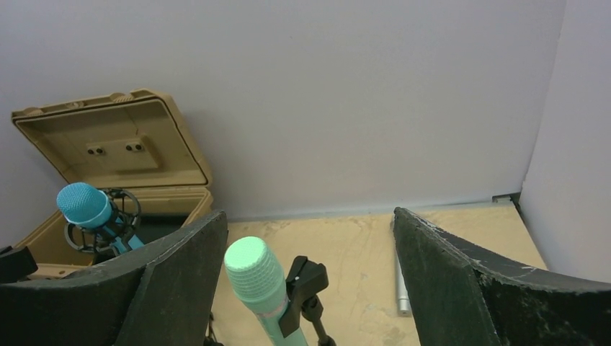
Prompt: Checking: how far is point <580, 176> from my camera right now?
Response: 49.4 cm, roughly.

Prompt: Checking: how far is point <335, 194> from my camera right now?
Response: 79.4 cm, roughly.

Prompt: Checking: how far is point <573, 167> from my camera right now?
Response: 51.0 cm, roughly.

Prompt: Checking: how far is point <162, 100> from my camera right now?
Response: 58.5 cm, roughly.

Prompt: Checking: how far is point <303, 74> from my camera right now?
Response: 60.3 cm, roughly.

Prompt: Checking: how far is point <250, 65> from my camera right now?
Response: 60.5 cm, roughly.

